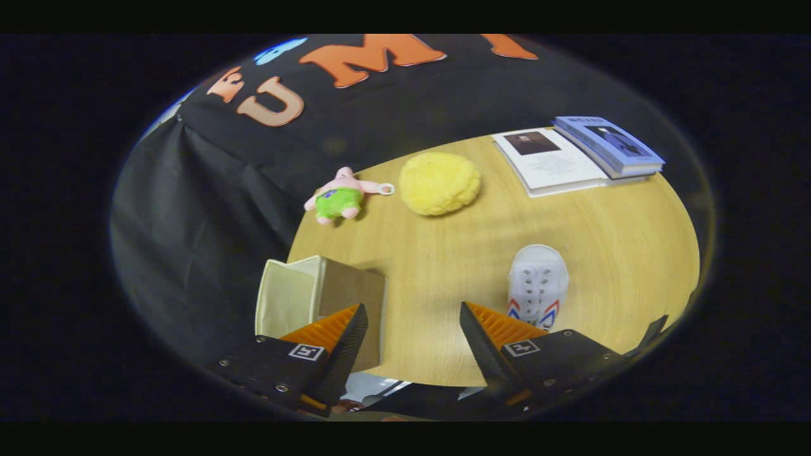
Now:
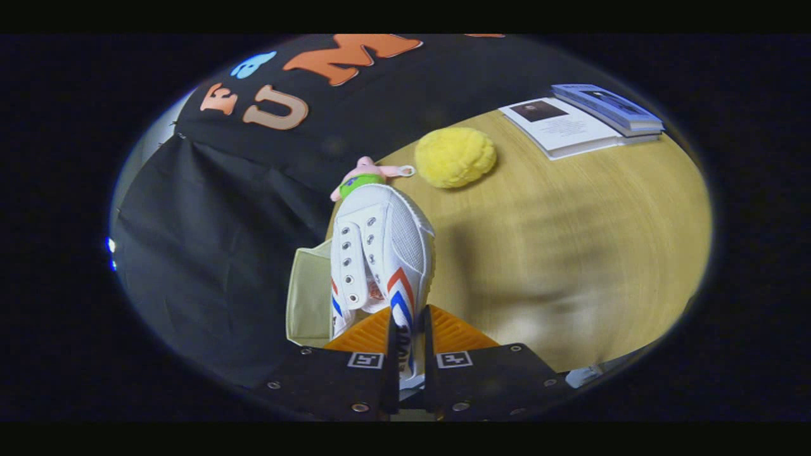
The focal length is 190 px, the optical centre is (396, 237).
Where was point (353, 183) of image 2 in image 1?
[331, 195]
